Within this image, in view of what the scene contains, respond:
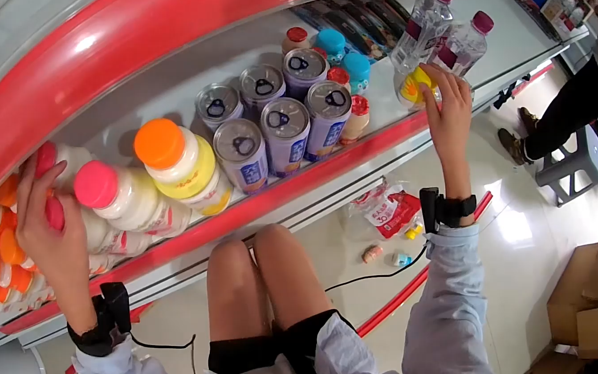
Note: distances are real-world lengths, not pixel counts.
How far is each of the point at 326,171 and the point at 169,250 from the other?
25.9 centimetres

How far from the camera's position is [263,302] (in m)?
0.564

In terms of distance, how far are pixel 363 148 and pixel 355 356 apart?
1.300 ft

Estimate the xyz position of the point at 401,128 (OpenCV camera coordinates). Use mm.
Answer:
(175, -97, 433)

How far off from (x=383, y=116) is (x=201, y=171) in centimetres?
32.0

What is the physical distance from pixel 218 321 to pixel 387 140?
0.484m

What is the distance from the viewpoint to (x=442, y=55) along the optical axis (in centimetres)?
36.4

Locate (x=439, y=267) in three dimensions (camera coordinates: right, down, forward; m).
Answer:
(0.212, 0.115, 0.356)

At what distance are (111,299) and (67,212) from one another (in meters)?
0.118

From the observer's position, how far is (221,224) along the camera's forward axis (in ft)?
1.247

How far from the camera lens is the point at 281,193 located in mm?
394

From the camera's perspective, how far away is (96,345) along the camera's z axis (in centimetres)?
19.1

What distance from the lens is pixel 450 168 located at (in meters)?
0.343

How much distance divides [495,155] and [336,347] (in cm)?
161.0

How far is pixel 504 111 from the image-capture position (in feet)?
4.350

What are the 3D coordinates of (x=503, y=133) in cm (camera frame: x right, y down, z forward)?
(124.9, -32.5, 129.7)

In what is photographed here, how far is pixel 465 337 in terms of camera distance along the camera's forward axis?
9.86 inches

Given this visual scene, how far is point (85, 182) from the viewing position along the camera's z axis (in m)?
0.170
